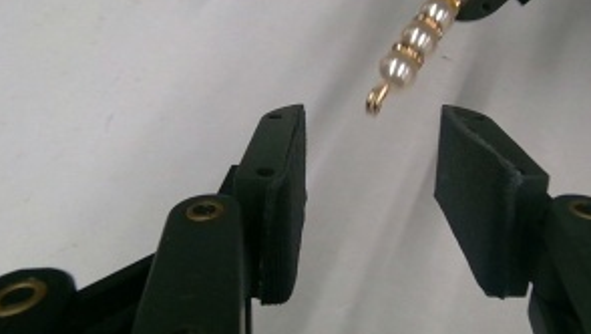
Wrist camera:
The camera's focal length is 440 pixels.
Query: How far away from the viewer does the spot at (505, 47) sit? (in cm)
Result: Close to 19.4 centimetres.
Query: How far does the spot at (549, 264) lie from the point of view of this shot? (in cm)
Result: 7.2 centimetres.
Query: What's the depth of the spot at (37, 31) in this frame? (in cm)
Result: Close to 20.5 centimetres.
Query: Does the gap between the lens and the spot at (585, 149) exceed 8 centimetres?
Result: yes
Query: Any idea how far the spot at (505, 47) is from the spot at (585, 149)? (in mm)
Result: roughly 59 millimetres
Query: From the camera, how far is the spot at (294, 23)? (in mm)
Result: Depth: 202 millimetres.
